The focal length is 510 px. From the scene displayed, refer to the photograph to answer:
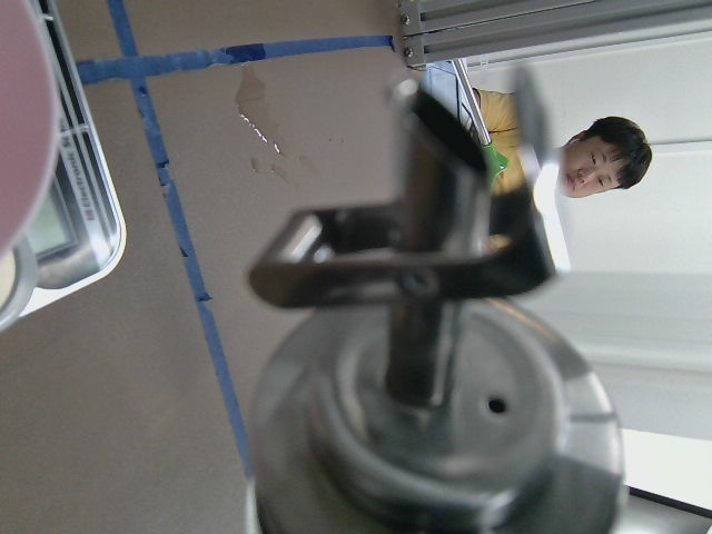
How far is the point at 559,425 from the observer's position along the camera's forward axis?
0.433ft

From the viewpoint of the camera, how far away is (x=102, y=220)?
0.711 ft

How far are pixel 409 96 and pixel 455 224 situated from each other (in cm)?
2.9

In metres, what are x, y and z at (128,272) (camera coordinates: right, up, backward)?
(-0.112, -0.003, -0.252)

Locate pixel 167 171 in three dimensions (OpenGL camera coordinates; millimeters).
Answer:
(-100, 49, -272)

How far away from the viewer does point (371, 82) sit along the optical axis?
1.629 ft

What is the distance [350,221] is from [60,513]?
0.193 m

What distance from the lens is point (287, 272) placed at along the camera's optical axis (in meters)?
0.122

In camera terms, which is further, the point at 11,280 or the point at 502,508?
the point at 11,280

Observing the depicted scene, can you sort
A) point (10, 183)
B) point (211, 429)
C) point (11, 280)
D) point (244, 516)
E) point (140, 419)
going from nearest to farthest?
point (10, 183) → point (11, 280) → point (140, 419) → point (211, 429) → point (244, 516)

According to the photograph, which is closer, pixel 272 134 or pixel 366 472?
pixel 366 472

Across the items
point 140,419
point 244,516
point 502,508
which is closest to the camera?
point 502,508

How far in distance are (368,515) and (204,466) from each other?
211 millimetres

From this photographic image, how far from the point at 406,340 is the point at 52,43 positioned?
0.178m

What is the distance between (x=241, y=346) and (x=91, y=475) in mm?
115

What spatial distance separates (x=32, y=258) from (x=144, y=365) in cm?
10.2

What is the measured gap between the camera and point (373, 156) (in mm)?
506

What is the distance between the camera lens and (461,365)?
143 mm

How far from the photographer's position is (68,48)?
0.662 ft

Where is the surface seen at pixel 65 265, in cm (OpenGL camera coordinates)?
(-11.5, 0.0, -20.2)

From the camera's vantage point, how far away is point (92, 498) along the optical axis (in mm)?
237

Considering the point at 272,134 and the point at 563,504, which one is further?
the point at 272,134

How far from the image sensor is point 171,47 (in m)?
0.273
